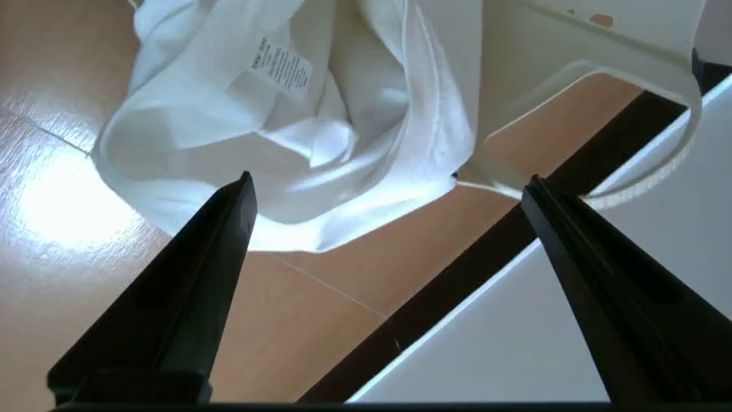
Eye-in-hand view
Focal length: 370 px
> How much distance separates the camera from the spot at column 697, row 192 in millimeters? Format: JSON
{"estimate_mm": 601}
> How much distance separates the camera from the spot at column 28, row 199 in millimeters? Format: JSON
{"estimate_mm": 505}
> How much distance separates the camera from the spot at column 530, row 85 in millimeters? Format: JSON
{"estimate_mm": 312}
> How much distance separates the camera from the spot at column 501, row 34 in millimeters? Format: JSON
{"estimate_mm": 355}
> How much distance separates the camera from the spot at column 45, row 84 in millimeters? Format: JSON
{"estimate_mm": 449}
